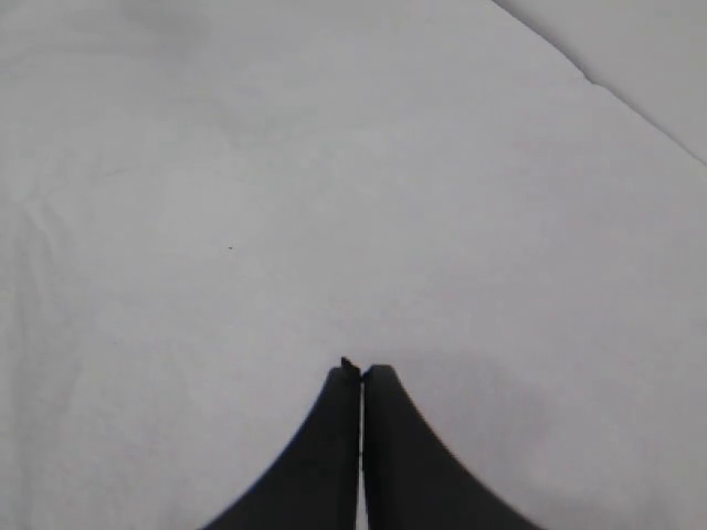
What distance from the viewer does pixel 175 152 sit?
0.334 metres

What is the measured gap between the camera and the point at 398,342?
251 mm

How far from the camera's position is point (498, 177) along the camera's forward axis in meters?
0.339

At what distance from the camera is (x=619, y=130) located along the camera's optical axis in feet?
1.258

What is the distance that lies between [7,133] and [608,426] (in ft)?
1.203

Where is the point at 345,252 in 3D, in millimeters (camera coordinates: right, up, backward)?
(-7, -5, -287)

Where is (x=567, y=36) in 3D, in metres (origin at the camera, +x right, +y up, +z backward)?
(0.175, 0.172, -0.460)

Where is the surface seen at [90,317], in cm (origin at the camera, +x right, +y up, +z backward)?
(-12.2, -3.4, -24.8)

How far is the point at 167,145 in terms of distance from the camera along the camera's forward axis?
338 mm

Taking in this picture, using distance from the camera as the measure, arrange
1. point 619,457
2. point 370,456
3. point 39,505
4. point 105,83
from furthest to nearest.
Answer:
point 105,83 > point 619,457 > point 39,505 > point 370,456

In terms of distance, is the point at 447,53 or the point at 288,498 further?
the point at 447,53

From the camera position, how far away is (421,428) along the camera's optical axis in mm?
90

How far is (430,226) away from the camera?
30.4cm

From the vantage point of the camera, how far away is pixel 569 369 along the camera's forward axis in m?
0.248

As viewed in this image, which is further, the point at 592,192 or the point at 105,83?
the point at 105,83

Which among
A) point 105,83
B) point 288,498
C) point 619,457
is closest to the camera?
point 288,498

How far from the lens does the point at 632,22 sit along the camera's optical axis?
387 millimetres

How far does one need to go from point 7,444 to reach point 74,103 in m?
0.235

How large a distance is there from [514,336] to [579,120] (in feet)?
0.666

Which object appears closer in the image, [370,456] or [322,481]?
[322,481]

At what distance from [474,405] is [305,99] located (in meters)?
0.244

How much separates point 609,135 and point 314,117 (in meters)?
0.205

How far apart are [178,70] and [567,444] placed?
347mm
